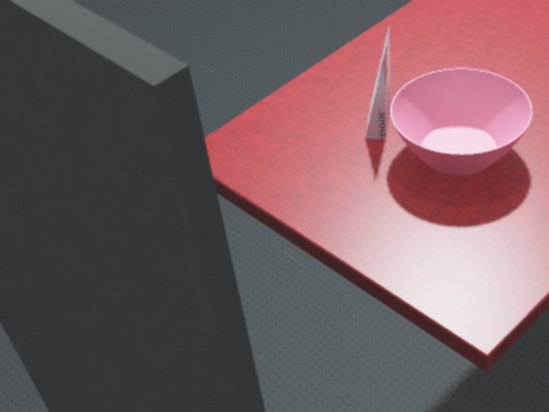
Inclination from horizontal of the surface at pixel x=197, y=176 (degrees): 90
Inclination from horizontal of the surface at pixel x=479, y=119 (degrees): 54
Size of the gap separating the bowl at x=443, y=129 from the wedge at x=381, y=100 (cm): 1.3
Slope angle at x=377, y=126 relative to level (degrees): 90
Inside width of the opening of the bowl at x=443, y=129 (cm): 17.1
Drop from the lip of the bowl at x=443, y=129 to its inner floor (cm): 6.5
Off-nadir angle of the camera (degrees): 47
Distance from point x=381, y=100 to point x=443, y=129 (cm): 10.1
